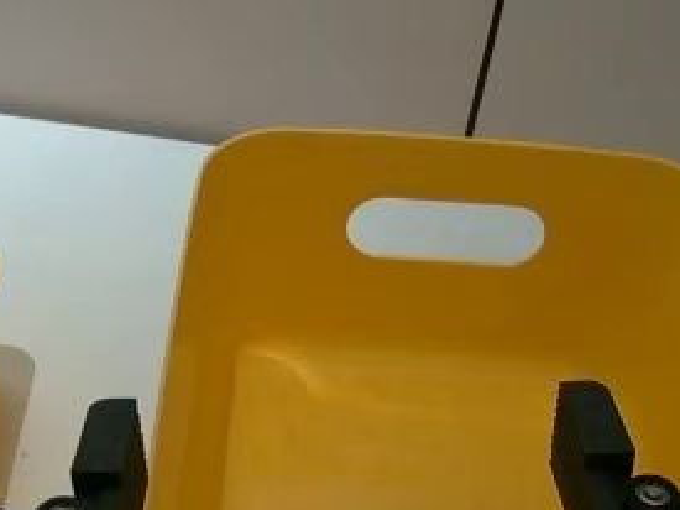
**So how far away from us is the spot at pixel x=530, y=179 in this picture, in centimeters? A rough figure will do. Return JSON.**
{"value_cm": 39}

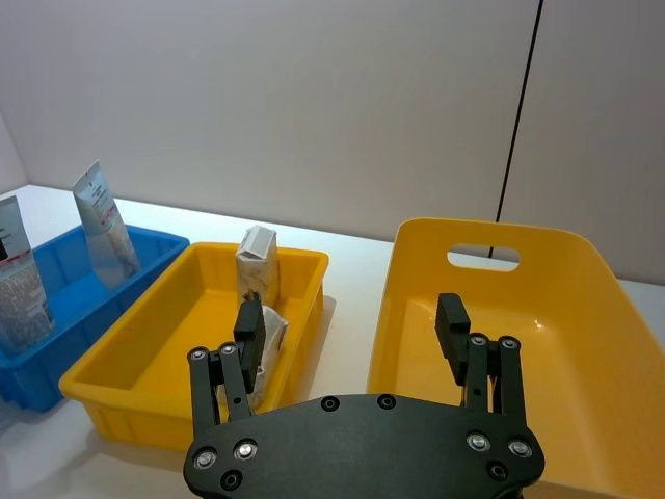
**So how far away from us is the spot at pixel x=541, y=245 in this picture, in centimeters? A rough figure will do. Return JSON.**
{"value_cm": 46}

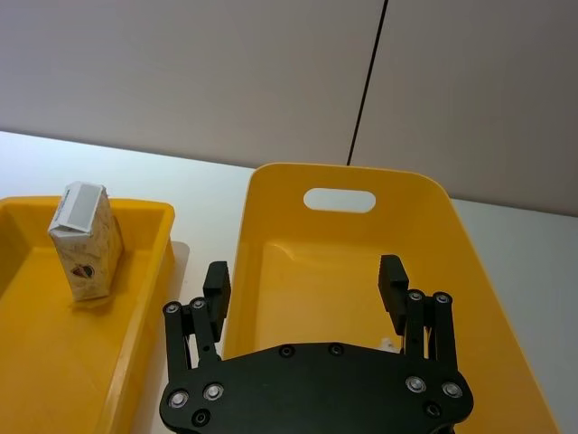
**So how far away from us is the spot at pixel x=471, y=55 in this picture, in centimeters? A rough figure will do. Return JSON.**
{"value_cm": 41}

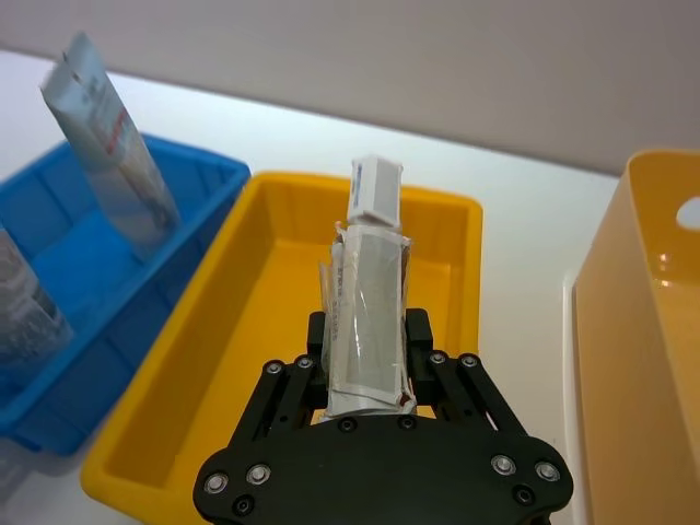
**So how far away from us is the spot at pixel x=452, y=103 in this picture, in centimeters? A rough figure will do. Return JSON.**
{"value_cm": 46}

